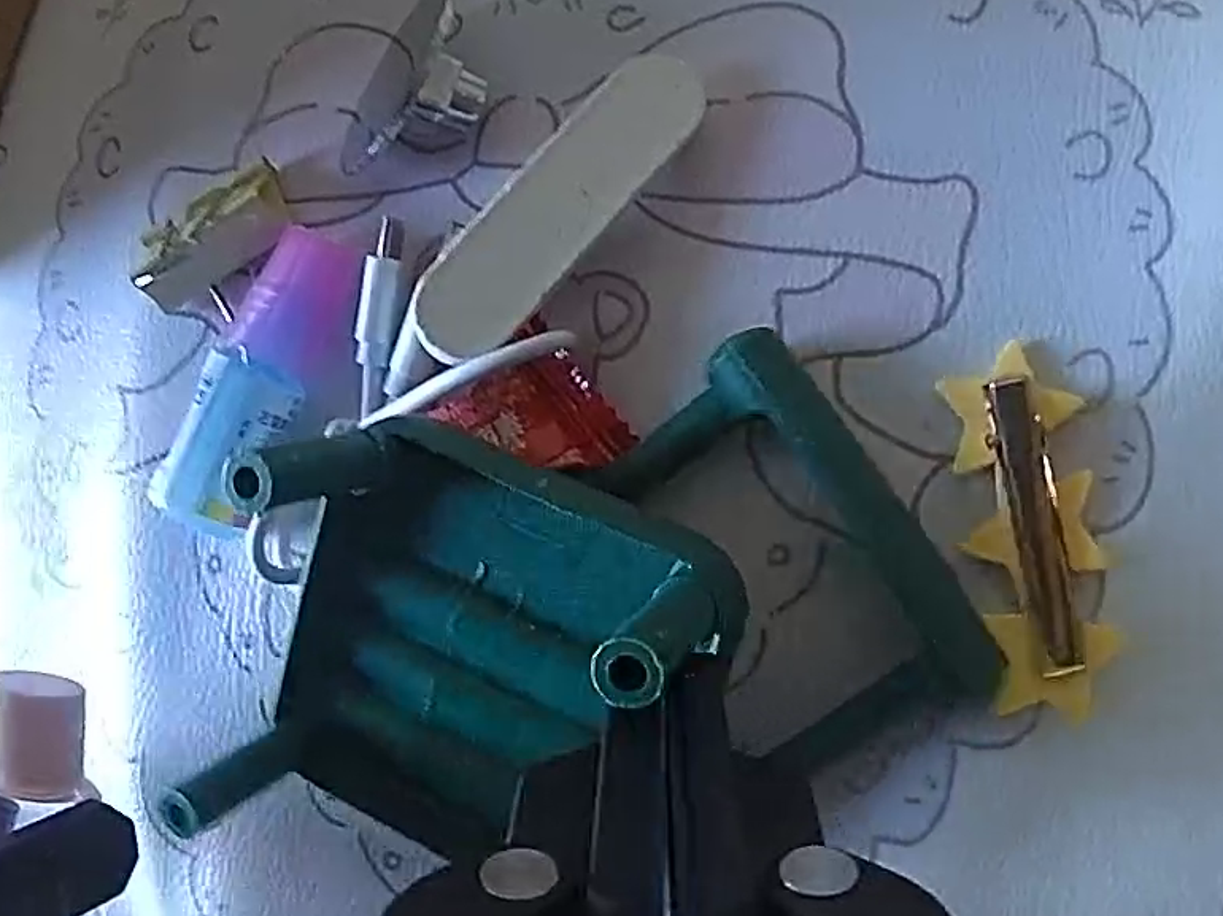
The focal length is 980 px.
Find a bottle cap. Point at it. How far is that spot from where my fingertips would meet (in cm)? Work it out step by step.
Where the fingertips would meet: pixel (654, 697), depth ≈ 12.9 cm
Bottle cap: pixel (291, 324), depth ≈ 16.3 cm
Ahead = object depth − fingertip depth = 16.3 − 12.9 = 3.4 cm
Right of the fingertips ≈ -6.3 cm
Down from the fingertips ≈ -5.5 cm
Total distance = √(ahead² + right² + down²) = √(3.4² + (-6.3)² + (-5.5)²) = 9.0 cm
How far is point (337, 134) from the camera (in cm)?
18.1
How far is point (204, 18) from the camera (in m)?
0.194
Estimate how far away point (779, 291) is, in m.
0.157
